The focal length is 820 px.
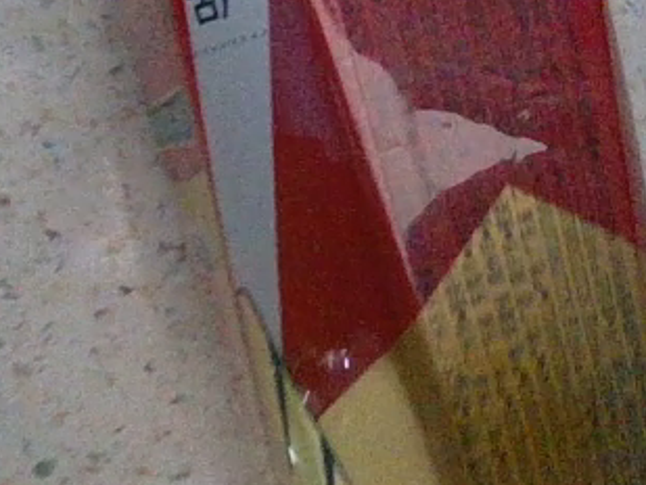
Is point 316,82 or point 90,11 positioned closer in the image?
point 316,82

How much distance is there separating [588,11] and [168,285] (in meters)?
0.087

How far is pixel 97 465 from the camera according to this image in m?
0.147

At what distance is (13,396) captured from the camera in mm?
142

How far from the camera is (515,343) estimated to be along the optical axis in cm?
10.1

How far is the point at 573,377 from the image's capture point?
0.104 m

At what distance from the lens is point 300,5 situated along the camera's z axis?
0.292 ft

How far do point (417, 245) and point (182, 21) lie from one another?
0.126 ft

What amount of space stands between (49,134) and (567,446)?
0.097 m

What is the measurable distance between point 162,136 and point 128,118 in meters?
0.021

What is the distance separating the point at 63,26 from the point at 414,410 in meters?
0.091

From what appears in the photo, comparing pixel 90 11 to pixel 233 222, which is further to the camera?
pixel 90 11

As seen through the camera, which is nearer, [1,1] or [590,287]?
[590,287]

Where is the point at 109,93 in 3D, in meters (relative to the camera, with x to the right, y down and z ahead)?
(-0.039, -0.027, 0.144)

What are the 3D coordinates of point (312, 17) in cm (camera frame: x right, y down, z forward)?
(-0.1, -2.5, 8.9)

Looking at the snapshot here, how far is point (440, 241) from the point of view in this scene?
0.096 metres

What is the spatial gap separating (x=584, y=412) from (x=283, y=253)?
0.141 feet

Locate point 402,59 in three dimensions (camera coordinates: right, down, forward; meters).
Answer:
(0.009, -0.021, 0.092)

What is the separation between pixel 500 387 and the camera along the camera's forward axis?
101 mm

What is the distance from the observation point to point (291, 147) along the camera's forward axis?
0.309 ft

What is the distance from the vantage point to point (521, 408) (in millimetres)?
102
